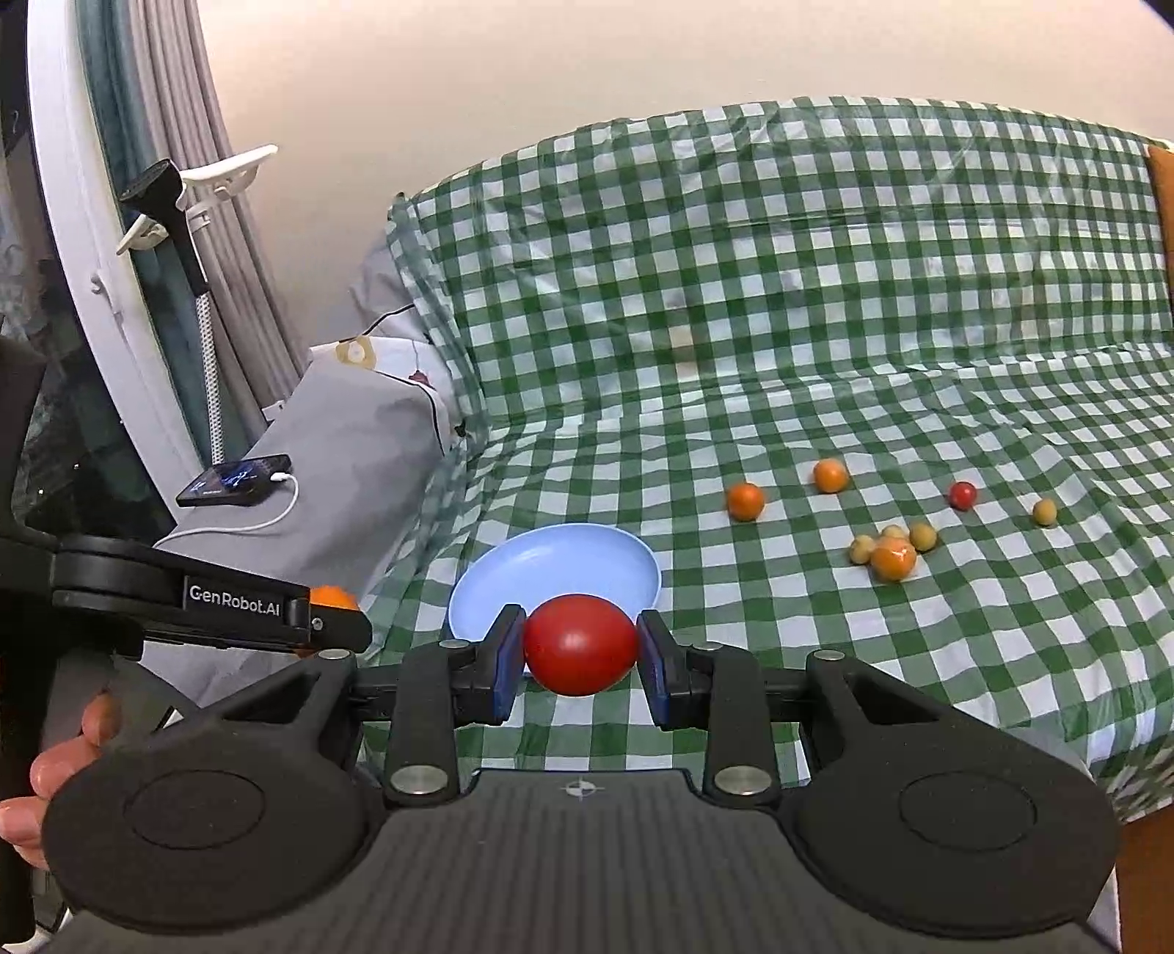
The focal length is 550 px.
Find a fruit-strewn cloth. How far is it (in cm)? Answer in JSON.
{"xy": [666, 310], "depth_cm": 77.2}
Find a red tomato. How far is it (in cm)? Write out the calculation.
Pixel: (580, 643)
Edges: (580, 594), (580, 695)
Size in the image = 695 - 594 = 101 px
Real size ≈ 2.4 cm
Depth = focal length × real size / size in the image = 550 × 2.4 / 101 = 13.1 cm
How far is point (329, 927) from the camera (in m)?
0.032
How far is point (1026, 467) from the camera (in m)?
0.472
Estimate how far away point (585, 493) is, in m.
0.650
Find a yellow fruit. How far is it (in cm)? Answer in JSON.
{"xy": [923, 538], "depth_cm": 43.3}
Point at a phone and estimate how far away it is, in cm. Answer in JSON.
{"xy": [234, 481], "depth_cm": 49.6}
